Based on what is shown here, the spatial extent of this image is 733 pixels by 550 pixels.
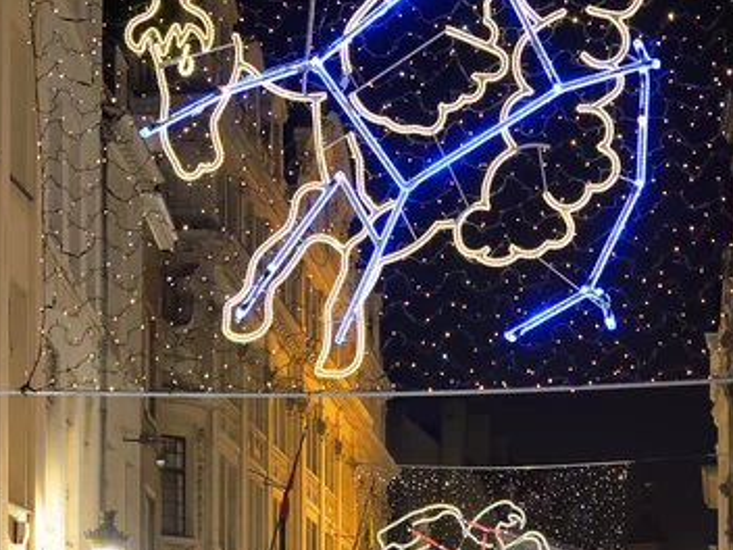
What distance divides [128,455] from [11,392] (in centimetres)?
1596

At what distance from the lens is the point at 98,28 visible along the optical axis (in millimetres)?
33849

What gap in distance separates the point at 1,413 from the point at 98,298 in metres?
7.64

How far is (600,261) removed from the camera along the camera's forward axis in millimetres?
20480

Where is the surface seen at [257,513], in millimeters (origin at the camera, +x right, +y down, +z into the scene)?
(-2451, 5352, 58968)

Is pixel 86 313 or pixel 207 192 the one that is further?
pixel 207 192

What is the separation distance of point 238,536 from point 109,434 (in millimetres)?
19933

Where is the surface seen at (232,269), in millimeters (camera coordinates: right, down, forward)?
(-2819, -110, 55110)

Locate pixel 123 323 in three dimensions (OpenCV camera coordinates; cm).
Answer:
(-345, 69, 3738)

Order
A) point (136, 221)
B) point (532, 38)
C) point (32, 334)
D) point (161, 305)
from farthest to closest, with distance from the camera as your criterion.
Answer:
1. point (161, 305)
2. point (136, 221)
3. point (32, 334)
4. point (532, 38)

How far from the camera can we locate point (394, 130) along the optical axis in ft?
65.4

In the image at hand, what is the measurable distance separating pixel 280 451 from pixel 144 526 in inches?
891

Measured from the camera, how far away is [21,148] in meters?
28.6

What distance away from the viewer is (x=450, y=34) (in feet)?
66.2

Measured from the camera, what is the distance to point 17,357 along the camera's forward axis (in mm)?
27808

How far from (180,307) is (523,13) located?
1200 inches

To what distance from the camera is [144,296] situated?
131 feet

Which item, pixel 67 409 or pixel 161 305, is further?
pixel 161 305

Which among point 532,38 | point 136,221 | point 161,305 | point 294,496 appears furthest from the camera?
point 294,496

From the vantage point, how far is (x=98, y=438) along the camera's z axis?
34.5m

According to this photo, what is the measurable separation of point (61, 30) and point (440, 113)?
39.4ft

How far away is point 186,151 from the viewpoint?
53.7 metres

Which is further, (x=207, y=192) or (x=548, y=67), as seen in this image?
(x=207, y=192)
